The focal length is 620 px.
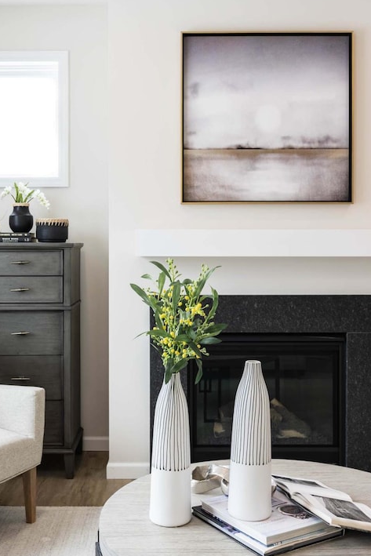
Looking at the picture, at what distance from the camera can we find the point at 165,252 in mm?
3105

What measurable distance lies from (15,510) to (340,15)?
2.92m

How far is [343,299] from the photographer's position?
3.23 metres

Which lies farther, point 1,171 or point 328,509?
point 1,171

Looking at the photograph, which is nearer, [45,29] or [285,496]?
[285,496]

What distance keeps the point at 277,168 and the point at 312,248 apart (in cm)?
46

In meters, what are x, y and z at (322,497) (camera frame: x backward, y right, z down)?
(-1.77, 0.38, 0.61)

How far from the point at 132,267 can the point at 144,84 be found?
963 mm

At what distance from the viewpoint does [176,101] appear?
3.20 meters

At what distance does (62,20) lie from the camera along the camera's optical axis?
3654mm

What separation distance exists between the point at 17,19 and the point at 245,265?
205 centimetres

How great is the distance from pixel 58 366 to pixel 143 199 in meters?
0.99

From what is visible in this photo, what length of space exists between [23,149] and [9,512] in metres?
2.11

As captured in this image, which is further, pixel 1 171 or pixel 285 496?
pixel 1 171

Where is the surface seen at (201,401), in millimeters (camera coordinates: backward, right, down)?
(-3338, 82, 653)

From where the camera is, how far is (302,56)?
3188 millimetres

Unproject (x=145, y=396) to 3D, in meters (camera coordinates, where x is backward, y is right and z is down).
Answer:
(-3.29, -0.21, 0.62)

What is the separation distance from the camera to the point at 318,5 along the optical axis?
126 inches

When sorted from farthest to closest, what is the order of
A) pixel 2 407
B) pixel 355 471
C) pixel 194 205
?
pixel 194 205, pixel 2 407, pixel 355 471

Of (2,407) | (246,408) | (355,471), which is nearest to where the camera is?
(246,408)

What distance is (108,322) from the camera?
11.8 feet

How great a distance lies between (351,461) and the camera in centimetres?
328

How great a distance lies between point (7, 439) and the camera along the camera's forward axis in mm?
2551
